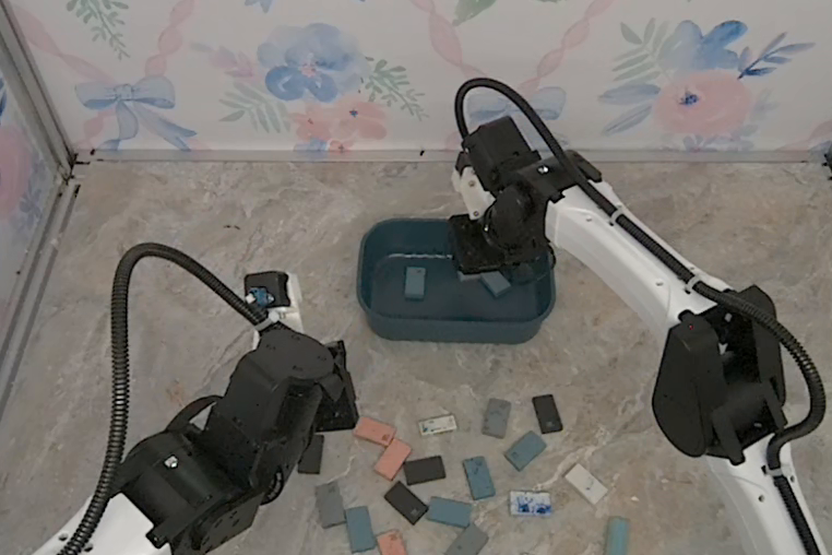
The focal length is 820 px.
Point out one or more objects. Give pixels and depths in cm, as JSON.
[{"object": "black eraser", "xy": [545, 409], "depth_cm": 96.5}, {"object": "pink eraser", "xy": [391, 461], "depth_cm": 92.2}, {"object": "white eraser", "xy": [592, 488], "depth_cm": 90.0}, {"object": "blue eraser", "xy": [482, 485], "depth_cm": 90.4}, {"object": "teal eraser", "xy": [617, 529], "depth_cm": 87.2}, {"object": "grey eraser", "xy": [496, 424], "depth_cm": 95.0}]
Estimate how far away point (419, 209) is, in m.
1.171
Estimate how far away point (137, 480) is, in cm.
53.5
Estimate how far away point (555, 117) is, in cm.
121.5
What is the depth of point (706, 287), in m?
0.663
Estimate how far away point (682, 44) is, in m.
1.118
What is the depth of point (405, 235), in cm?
106.9
